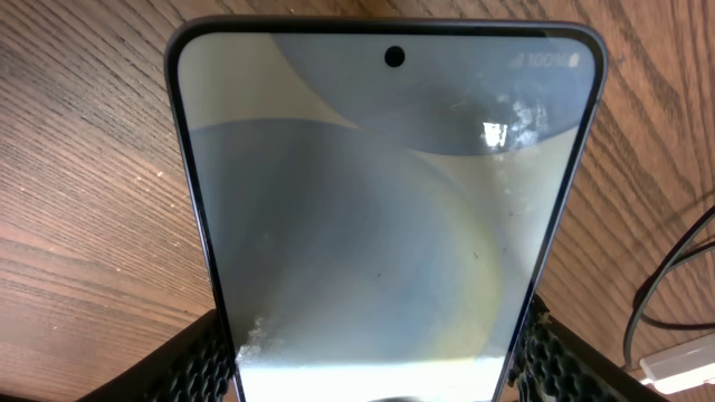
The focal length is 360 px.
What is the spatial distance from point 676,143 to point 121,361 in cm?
39.0

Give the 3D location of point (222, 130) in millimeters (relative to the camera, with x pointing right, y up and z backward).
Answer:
(-24, 13, -65)

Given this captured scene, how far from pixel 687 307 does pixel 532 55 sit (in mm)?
375

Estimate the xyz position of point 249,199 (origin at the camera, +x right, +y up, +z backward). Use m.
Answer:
(-0.021, 0.000, -0.071)

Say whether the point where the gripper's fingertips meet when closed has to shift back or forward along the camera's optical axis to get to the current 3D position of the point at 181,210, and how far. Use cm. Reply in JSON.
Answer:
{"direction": "forward", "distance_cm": 8.7}

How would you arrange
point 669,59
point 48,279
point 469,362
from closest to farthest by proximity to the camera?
point 469,362, point 669,59, point 48,279

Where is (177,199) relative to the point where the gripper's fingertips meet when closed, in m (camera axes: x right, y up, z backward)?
(-0.088, 0.035, -0.082)

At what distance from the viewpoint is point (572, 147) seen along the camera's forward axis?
0.067m

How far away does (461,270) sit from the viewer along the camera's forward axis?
0.266ft

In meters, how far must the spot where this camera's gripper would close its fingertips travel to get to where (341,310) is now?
0.013

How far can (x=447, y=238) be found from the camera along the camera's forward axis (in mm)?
77

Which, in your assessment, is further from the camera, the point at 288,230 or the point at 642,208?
the point at 642,208

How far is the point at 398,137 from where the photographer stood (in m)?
0.066

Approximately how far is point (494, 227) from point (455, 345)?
0.036 metres

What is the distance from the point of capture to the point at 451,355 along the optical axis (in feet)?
0.312

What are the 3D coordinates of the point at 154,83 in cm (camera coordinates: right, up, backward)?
(-7.8, 4.6, -13.9)

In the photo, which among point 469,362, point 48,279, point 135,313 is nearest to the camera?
point 469,362

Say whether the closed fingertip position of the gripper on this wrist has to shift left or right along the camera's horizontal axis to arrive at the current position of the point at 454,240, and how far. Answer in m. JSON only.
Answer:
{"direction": "right", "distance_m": 0.021}

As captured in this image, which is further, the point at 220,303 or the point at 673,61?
the point at 673,61

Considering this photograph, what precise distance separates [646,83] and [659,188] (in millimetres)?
79

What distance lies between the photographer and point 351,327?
0.291ft

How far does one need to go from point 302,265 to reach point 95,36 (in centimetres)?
11.7

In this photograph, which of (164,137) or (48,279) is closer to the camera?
(164,137)

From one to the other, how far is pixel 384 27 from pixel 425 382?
90mm

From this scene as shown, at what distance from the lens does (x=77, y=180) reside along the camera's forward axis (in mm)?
165

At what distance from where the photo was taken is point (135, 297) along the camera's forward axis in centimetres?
22.6

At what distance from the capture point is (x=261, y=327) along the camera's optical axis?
88 millimetres
